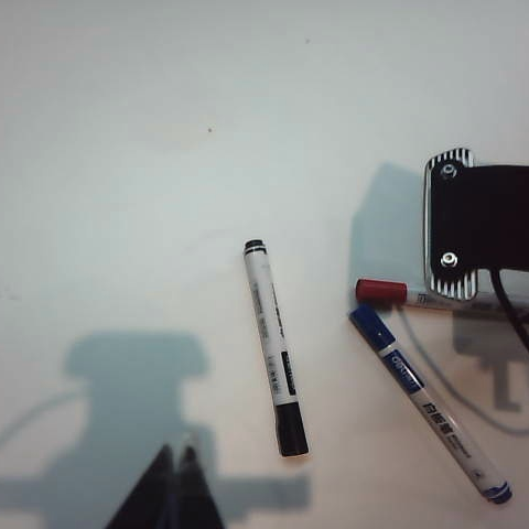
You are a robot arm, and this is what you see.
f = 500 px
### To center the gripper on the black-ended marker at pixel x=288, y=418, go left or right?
Right

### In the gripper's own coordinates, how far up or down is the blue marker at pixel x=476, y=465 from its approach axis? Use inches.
7.1 inches down

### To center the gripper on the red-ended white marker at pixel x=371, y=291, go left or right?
Right

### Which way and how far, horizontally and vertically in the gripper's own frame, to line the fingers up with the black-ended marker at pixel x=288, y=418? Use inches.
1.9 inches right, 6.2 inches down

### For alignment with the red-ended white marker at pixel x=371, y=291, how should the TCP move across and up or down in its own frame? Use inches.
4.2 inches right, 4.0 inches down

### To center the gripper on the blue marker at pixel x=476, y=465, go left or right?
Right

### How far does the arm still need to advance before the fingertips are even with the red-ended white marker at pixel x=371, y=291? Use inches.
Roughly 8.9 inches

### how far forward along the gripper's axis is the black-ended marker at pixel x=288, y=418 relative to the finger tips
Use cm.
Roughly 16.6 centimeters

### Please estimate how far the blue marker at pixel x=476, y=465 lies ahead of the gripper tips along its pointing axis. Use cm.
Roughly 14.9 centimeters

